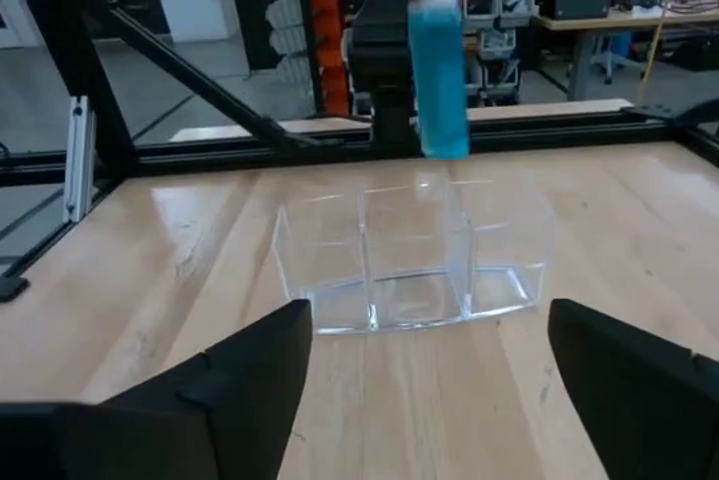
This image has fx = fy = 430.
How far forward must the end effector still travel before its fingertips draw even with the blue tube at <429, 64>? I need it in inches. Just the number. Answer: 5
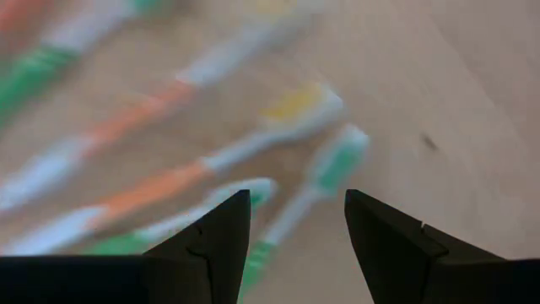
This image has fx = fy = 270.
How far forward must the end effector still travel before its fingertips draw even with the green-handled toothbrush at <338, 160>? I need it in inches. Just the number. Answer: 1
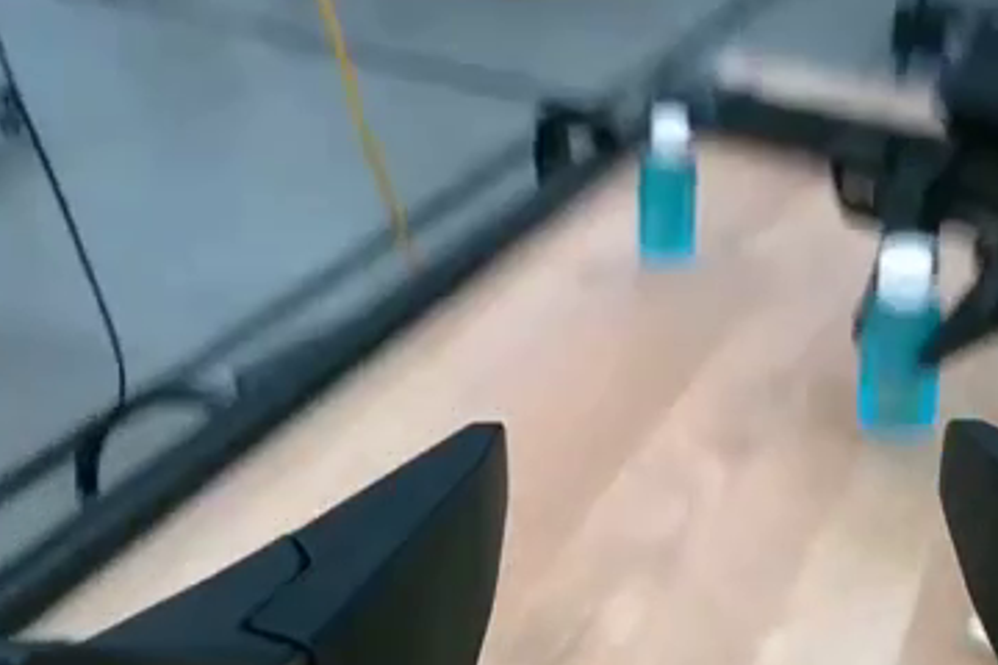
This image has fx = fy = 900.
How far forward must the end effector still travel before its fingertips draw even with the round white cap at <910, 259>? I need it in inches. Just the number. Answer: 11
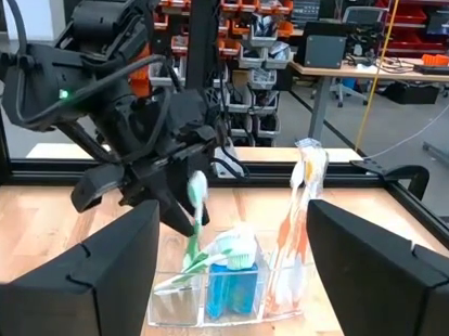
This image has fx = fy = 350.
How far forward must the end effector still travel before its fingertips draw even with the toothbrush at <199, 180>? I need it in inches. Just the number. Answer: 9
